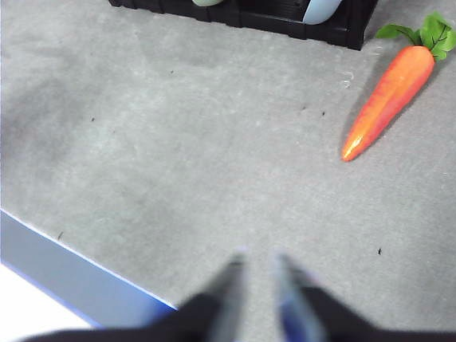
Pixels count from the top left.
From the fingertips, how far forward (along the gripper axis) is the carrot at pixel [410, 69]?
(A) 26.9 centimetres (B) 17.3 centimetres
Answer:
(A)
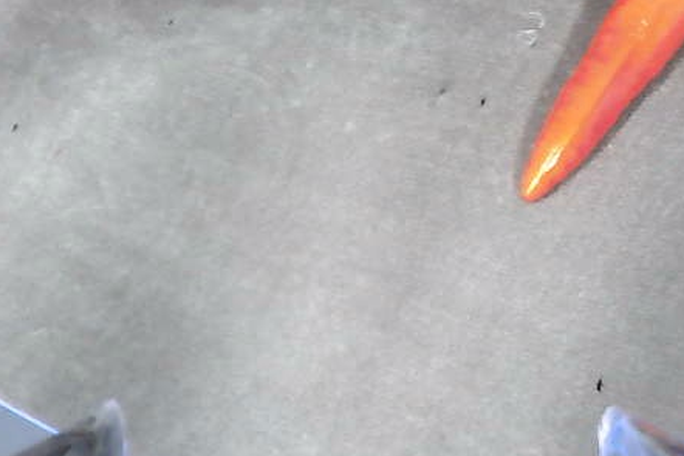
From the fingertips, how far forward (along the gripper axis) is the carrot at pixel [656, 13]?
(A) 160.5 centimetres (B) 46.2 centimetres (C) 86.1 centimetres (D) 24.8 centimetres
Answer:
(D)
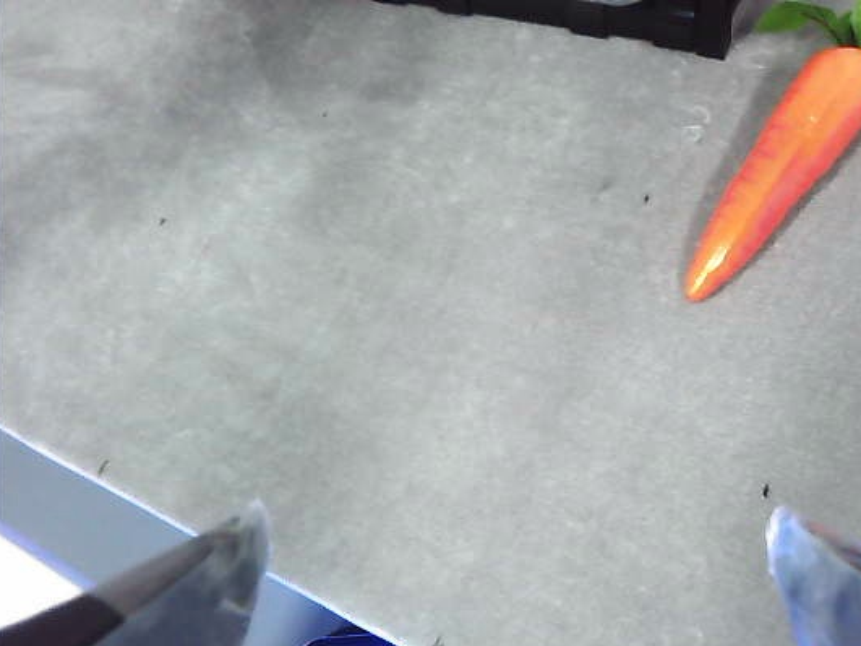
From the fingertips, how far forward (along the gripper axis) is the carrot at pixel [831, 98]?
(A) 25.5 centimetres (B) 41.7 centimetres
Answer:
(A)
